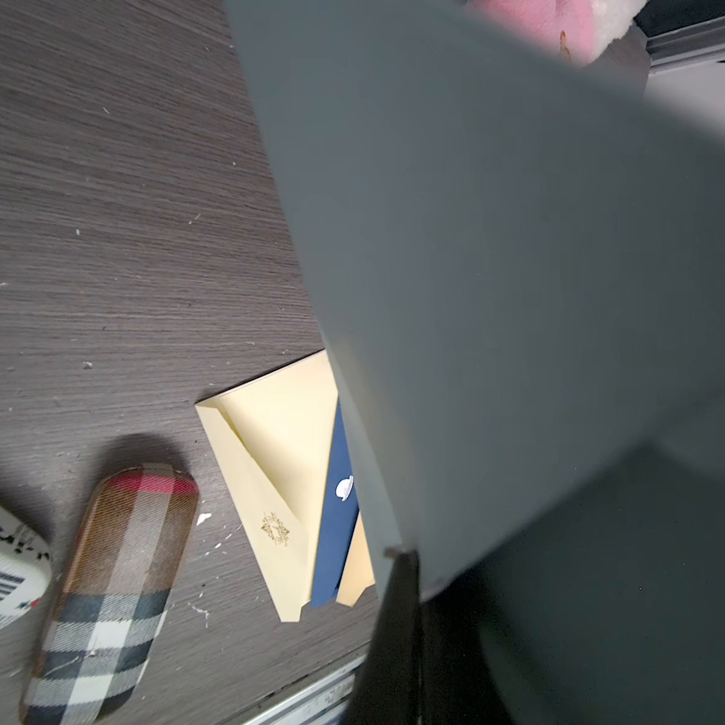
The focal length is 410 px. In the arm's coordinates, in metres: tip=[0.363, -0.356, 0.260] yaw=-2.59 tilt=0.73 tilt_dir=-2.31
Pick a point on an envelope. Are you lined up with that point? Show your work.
Envelope: at (266, 421)
Where the gripper would land, going straight down: (182, 351)
Gap right in the image ≈ 0.049 m
Gap up in the image ≈ -0.060 m
Image right, in the arm's axes = (cos(yaw), sin(yaw)) = (cos(-2.59), sin(-2.59)) = (-0.852, -0.524)
Image up, in the arm's axes = (-sin(yaw), cos(yaw)) = (0.524, -0.852)
Move = gap right × image right + gap up × image up = 0.049 × (-0.852, -0.524) + (-0.060) × (0.524, -0.852) = (-0.073, 0.025) m
Goal = tip + move = (0.363, -0.356) + (-0.073, 0.025) = (0.290, -0.331) m
Length of the move = √((-0.073)² + 0.025²) = 0.077 m
Lined up (within 0.02 m)? 0.077 ≥ 0.02, so no
